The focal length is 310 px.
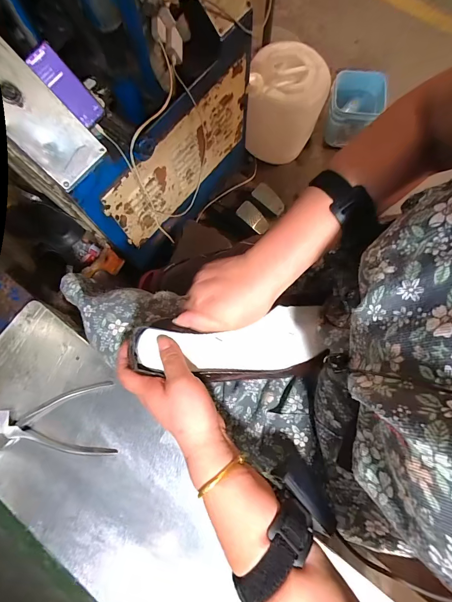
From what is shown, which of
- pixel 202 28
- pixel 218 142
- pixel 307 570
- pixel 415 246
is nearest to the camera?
pixel 415 246

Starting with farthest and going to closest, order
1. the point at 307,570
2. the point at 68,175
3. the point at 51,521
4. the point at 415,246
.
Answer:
the point at 68,175
the point at 51,521
the point at 307,570
the point at 415,246

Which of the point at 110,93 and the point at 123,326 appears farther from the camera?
the point at 110,93

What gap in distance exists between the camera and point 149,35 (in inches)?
26.08

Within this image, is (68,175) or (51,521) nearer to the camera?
(51,521)

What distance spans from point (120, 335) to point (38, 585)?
36.3cm

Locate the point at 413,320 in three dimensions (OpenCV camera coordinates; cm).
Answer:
(11.7, 1.2, 19.1)

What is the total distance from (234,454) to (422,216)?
0.251 meters

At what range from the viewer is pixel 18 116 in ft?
1.903

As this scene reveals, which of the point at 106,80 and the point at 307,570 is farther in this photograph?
the point at 106,80

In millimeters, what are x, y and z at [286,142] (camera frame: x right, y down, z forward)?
(256, -666, 1291)

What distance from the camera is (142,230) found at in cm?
95.8

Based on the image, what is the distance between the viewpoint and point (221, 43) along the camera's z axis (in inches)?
29.88

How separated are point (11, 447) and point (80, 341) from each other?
0.163m

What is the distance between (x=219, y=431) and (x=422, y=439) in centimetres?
18.6

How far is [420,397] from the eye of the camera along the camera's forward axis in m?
0.172

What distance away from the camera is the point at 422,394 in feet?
0.568

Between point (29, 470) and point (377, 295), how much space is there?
477 mm

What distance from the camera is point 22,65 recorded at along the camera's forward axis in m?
0.563

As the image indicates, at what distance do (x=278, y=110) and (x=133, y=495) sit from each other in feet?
4.121

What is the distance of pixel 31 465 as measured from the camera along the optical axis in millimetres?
413

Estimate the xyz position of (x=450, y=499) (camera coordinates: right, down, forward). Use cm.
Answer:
(10.5, 9.3, 14.4)

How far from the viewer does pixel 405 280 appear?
0.640 feet
